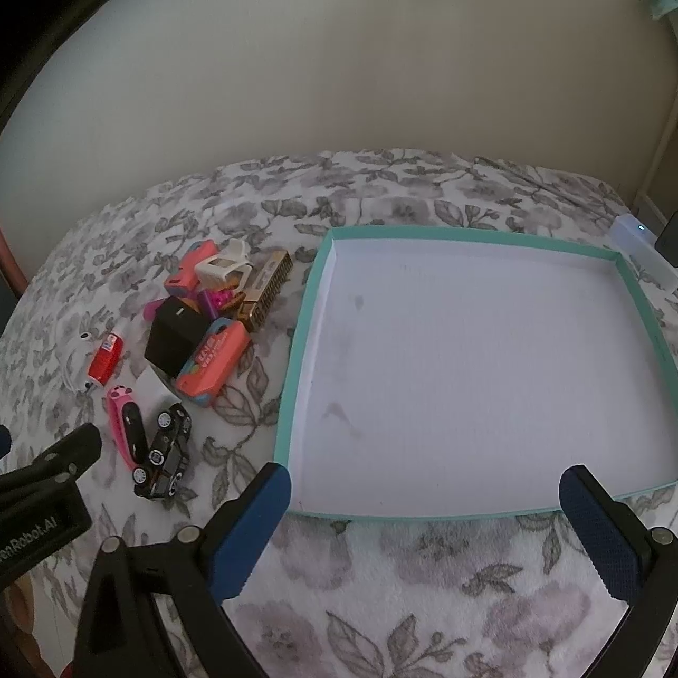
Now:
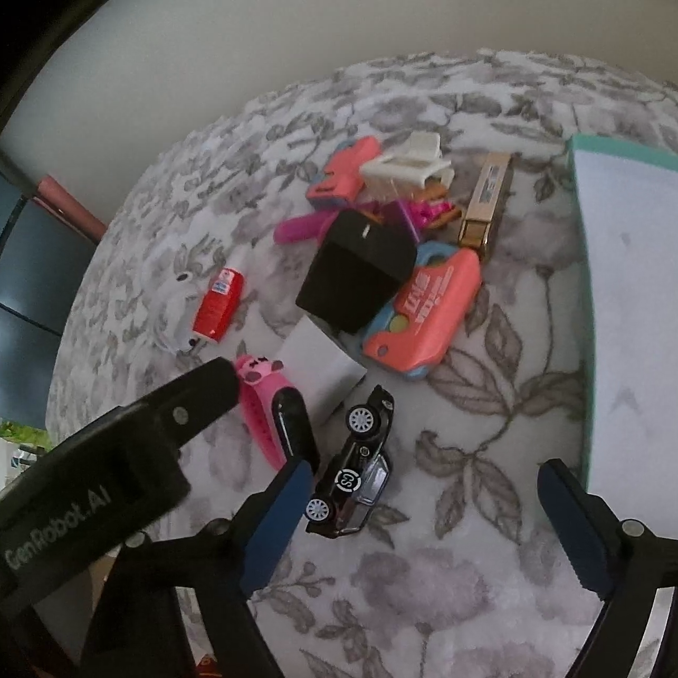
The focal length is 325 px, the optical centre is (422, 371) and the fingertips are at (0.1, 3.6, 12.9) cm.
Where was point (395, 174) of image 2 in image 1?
[210, 272]
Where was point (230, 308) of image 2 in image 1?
[112, 362]
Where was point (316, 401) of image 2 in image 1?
[148, 415]
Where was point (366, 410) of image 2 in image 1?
[167, 414]
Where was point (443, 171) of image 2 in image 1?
[243, 268]
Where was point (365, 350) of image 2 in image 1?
[177, 385]
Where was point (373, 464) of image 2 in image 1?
[172, 450]
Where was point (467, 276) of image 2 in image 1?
[235, 338]
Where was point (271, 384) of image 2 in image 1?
[123, 400]
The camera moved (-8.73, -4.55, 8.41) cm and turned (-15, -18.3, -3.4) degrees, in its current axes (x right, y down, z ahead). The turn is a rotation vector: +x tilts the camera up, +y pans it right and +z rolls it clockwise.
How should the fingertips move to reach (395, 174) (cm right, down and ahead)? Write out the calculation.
Same point in image 1: (210, 272)
Lens distortion: too large to triangulate
Depth by eye ≈ 16.9 cm
Right of the camera ≈ -1.6 cm
Down from the camera ≈ -11.8 cm
From the fingertips = (right, down, depth) - fingertips = (-1.6, -11.8, 16.9) - (0.1, 3.6, 12.9) = (-1.7, -15.4, 4.0) cm
Between the fingers? no
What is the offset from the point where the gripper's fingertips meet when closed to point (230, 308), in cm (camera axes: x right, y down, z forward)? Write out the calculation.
Same point in image 1: (112, 362)
Lens distortion: too large to triangulate
Depth by eye ≈ 20.0 cm
Right of the camera ≈ -13.7 cm
Down from the camera ≈ -4.4 cm
From the fingertips = (right, down, depth) - fingertips = (-13.7, -4.4, 20.0) - (0.1, 3.6, 12.9) = (-13.8, -8.0, 7.1) cm
Between the fingers? no
